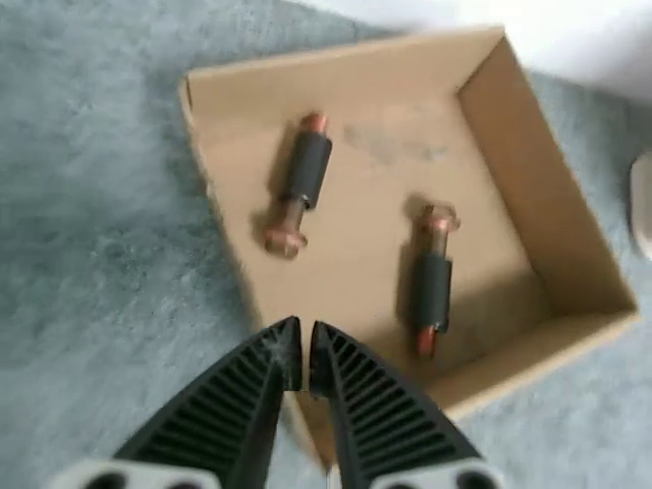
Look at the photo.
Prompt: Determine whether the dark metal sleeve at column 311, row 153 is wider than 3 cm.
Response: no

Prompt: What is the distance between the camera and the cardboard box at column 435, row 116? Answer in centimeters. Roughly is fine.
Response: Depth: 25 cm.

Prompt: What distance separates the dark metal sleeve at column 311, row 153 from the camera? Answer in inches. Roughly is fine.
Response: About 8 in.

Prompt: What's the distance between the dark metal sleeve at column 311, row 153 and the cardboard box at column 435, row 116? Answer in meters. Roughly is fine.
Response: Just about 0.08 m.

